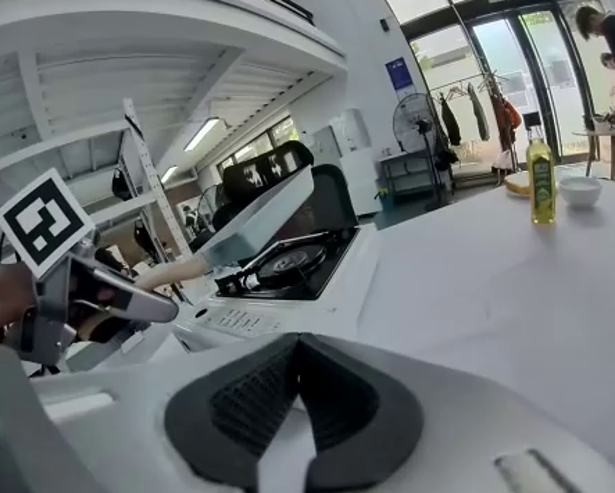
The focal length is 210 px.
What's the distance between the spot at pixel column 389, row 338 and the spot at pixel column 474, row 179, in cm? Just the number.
352.8

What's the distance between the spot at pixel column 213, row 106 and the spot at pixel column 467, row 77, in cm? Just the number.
393.3

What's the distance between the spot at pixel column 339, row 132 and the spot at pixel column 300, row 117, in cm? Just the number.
93.4

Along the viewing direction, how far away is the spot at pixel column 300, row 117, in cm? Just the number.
347.3

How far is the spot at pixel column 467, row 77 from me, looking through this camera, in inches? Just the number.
80.9

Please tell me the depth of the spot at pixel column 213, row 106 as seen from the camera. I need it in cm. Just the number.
278.3

